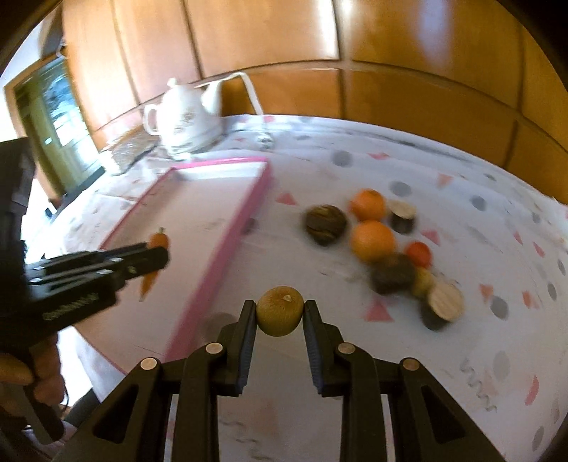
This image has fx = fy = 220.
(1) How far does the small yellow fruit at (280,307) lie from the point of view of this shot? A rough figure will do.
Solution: 4in
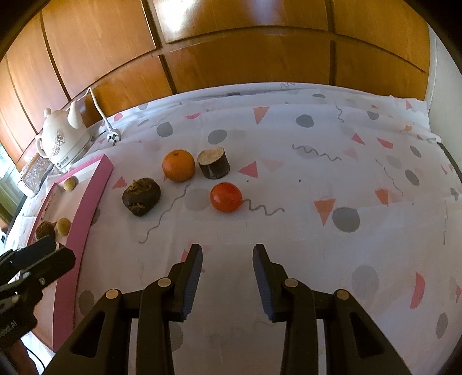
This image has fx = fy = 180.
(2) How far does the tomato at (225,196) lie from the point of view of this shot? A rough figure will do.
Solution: 6in
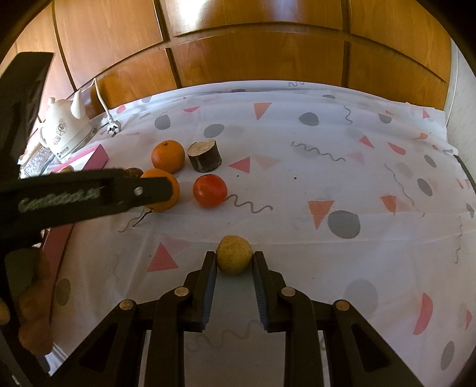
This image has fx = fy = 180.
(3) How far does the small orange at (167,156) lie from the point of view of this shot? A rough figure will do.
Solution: 7in
